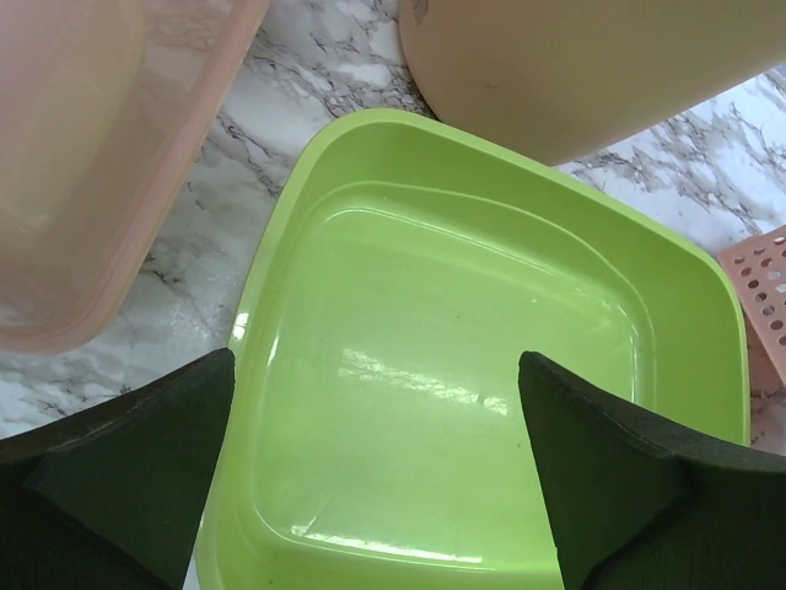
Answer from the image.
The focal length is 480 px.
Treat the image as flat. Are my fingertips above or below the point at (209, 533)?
above
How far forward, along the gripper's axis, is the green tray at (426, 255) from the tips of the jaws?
16.5 cm
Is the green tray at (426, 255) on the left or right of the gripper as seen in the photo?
right
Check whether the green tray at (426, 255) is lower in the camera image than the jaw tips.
no
